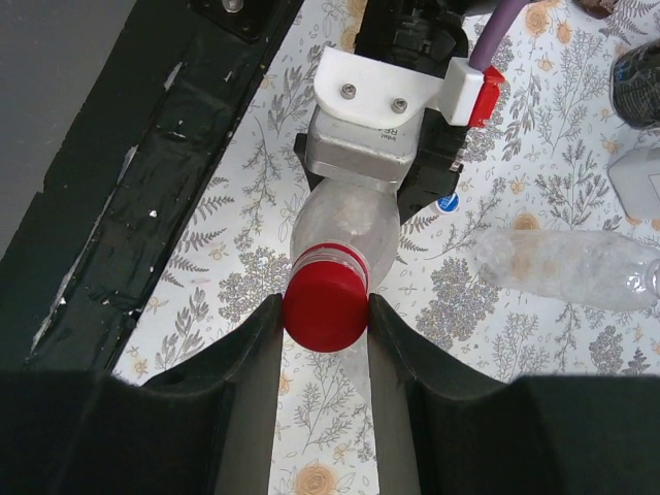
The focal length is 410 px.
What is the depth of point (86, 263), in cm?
37.0
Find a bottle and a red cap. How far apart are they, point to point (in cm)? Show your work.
Bottle: at (599, 268), depth ≈ 30.4 cm
Red cap: at (326, 303), depth ≈ 14.0 cm
Gap in the image plane ≈ 20.5 cm
Depth gap = 30.4 − 14.0 = 16.4 cm
Straight-line distance = √(gap in the image plane² + depth gap²) = √(20.5² + 16.4²) = 26.3 cm
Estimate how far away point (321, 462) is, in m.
0.429
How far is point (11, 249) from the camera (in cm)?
35.4
